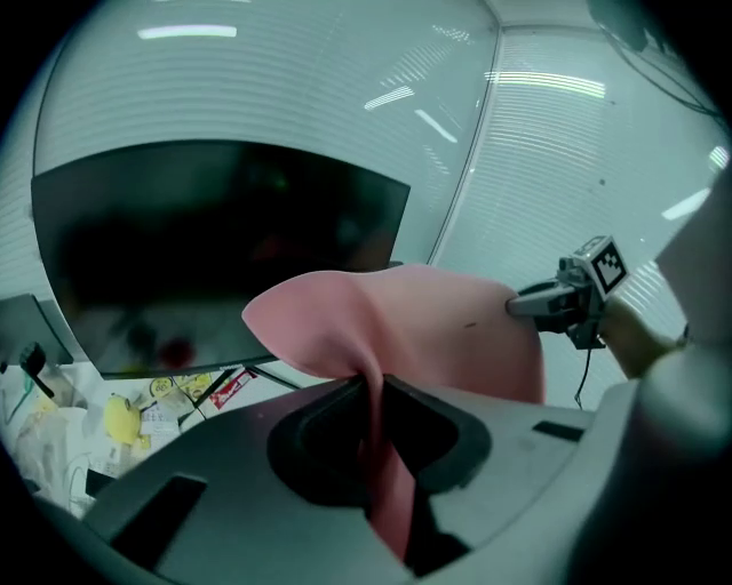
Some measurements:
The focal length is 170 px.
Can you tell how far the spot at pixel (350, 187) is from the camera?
21.8 cm
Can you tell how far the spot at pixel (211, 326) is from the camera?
20.1 cm
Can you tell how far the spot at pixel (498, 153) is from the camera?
46.7 cm
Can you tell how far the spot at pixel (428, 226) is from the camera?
63.3 cm
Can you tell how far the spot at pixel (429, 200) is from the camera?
55.7 cm
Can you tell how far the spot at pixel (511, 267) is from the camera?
52.3 cm
